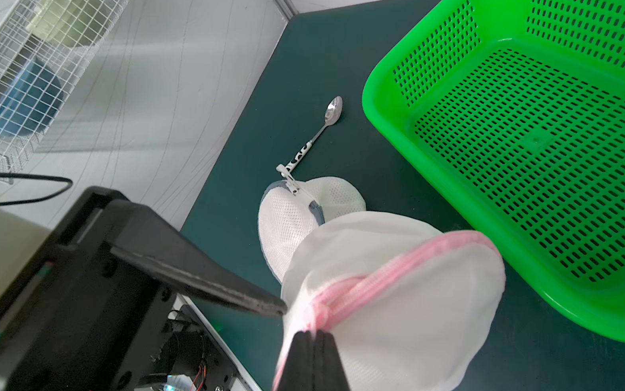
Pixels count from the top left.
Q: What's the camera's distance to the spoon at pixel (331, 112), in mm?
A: 524 mm
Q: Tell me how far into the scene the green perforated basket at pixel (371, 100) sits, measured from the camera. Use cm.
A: 36.9 cm
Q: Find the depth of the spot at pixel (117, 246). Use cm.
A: 10.6 cm
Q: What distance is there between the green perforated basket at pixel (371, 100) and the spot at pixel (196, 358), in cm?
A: 47.1 cm
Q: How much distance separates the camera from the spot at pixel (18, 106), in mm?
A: 388 mm
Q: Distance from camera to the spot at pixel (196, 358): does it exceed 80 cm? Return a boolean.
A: False
